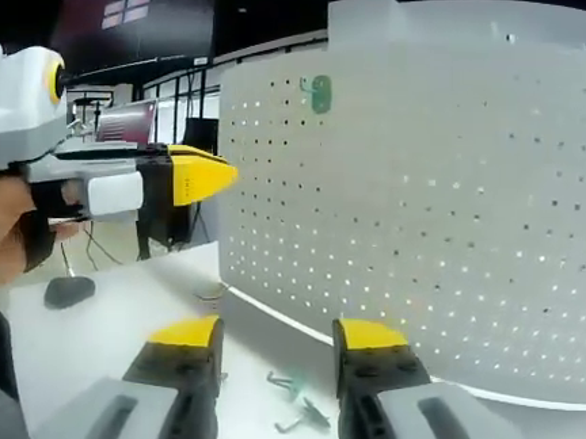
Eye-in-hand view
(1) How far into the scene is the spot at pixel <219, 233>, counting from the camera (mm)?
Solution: 474 millimeters
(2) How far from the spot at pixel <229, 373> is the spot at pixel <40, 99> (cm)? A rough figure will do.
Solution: 32 centimeters
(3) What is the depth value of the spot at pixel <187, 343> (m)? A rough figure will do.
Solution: 0.09 meters
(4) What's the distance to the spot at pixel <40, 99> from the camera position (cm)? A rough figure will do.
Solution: 9 centimeters
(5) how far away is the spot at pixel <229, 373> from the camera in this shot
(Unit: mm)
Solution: 297 millimeters
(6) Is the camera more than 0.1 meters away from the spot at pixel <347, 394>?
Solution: No
